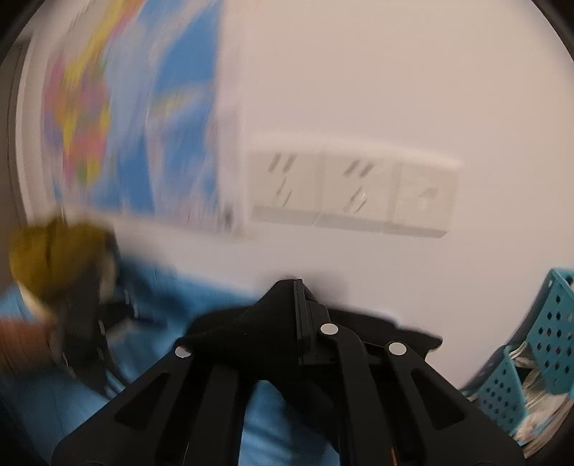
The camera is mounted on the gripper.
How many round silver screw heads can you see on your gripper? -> Three.
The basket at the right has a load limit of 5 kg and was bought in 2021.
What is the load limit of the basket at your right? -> The basket's load limit is 5 kg.
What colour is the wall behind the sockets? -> The wall is white.
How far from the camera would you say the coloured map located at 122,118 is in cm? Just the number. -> 30.0
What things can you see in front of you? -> I can see a map on the wall, a strip of wall sockets, some black fabric, a blue surface and a plastic basket with holes at the right.
